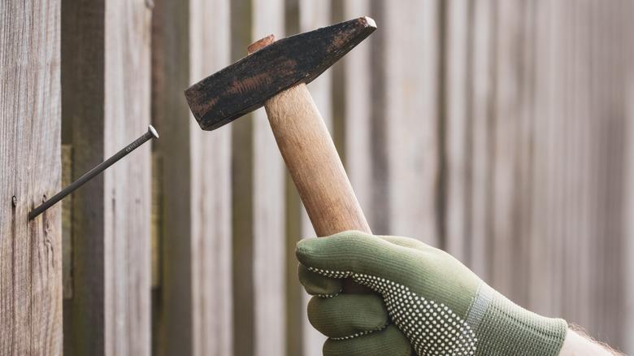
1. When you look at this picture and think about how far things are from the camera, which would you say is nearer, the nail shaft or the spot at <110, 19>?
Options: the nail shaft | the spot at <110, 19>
the nail shaft
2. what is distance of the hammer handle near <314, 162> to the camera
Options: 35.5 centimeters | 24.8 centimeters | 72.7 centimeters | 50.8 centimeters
50.8 centimeters
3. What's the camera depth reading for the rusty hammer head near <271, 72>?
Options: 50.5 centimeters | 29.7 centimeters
50.5 centimeters
